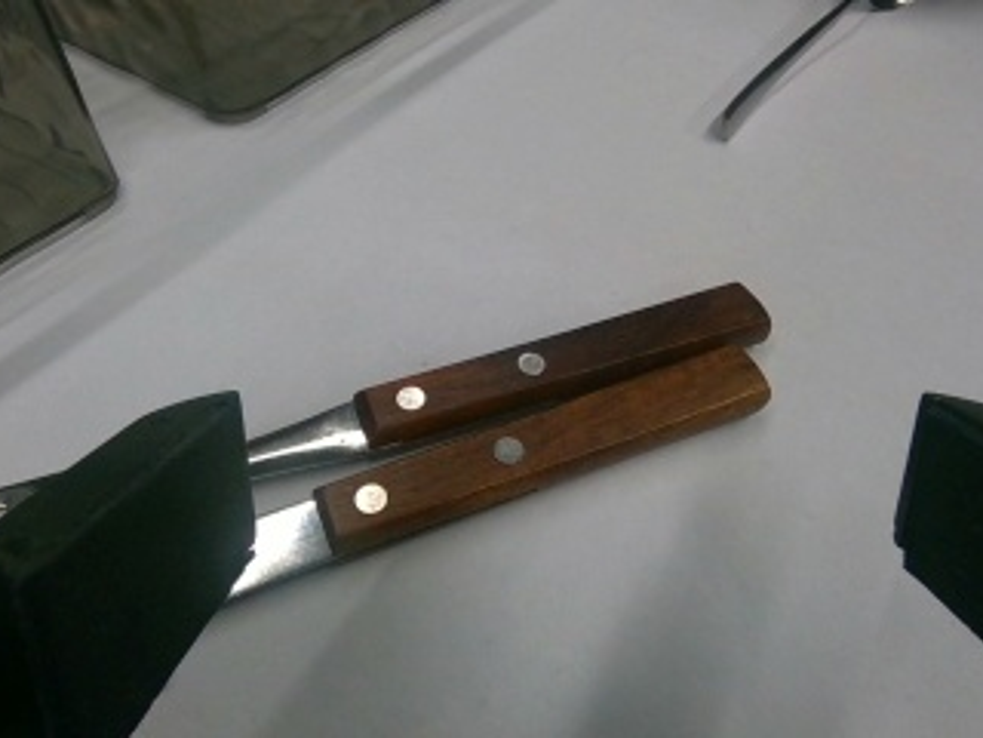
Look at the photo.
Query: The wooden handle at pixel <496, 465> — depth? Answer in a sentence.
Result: The estimated depth of the wooden handle at pixel <496, 465> from the camera is 5.1in.
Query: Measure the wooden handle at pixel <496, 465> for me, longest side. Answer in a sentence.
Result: From one end to the other, the wooden handle at pixel <496, 465> is roughly 3.8in.
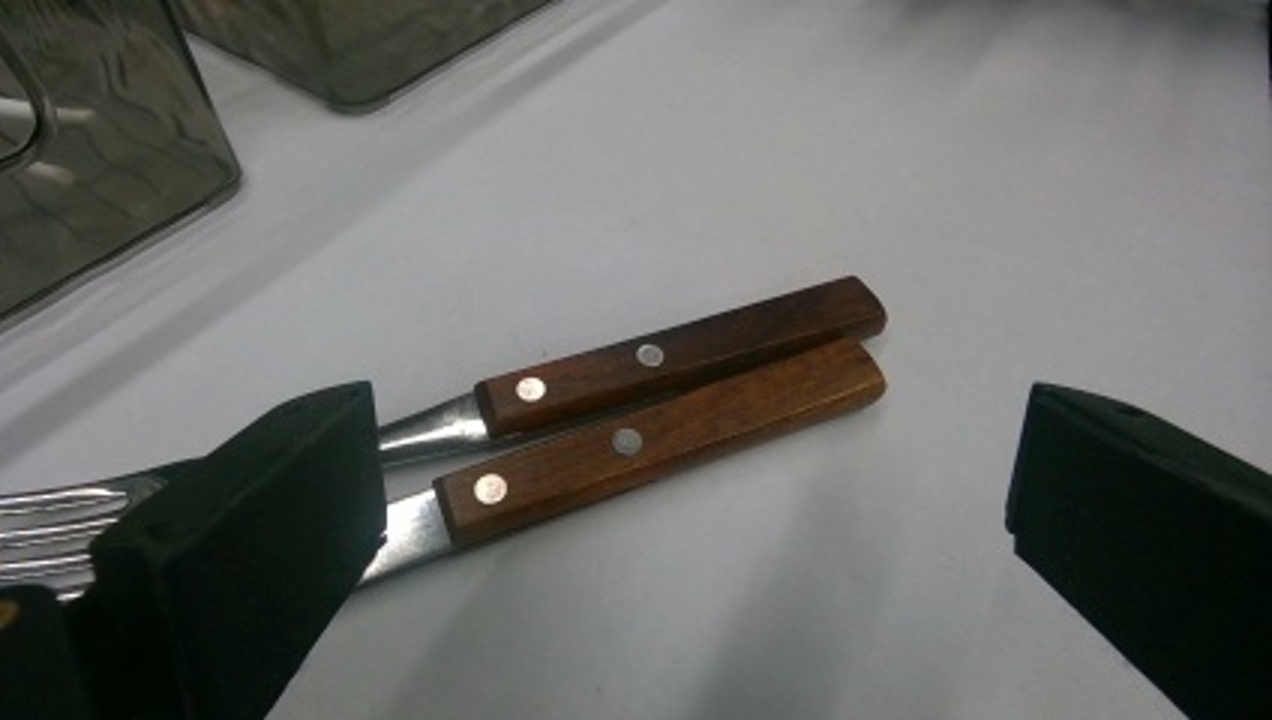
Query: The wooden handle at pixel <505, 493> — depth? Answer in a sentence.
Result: The estimated depth of the wooden handle at pixel <505, 493> from the camera is 4.8in.
